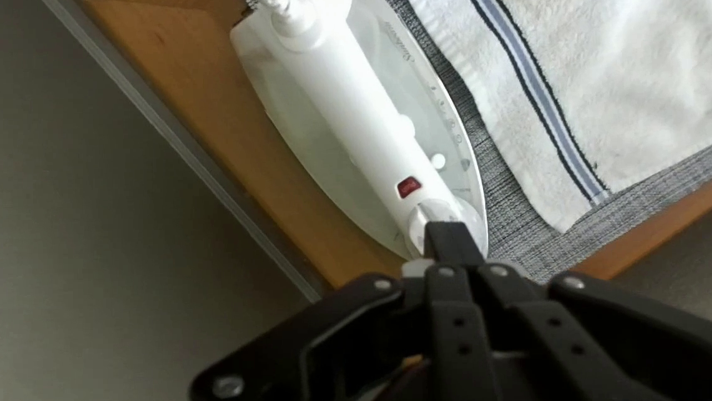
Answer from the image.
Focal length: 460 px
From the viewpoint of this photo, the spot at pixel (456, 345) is 0.090 m away.
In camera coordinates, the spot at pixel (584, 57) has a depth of 0.321 m.
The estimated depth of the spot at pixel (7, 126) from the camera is 0.556 m.
